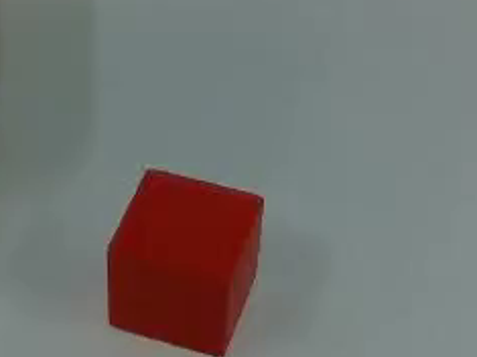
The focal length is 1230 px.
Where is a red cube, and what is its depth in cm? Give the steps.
Location: (185, 260)
Opposite edges: (162, 341), (202, 182)
Span in the image = √((202 − 162)² + (341 − 182)²) = 164 px
True span ≈ 6.5 cm
Distance from the camera = focal length × true span / span in the image = 1230 × 6.5 / 164 = 48.8 cm
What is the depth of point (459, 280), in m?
0.513
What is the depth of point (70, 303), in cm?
50.7
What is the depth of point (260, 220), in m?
0.486
